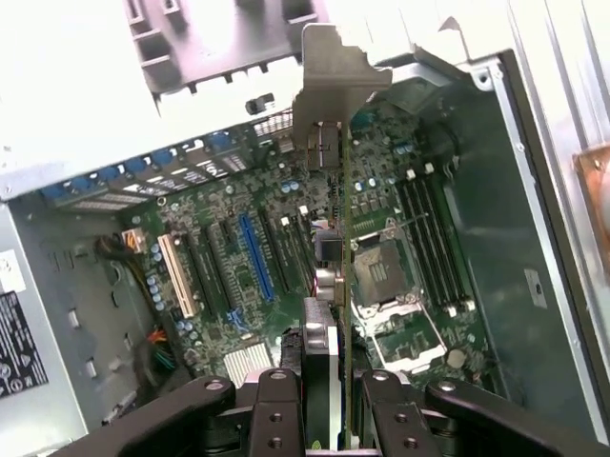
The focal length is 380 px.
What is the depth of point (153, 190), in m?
0.340
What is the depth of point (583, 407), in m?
0.258
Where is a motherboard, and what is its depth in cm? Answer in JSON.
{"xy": [232, 247], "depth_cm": 38.7}
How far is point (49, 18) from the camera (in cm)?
39.1
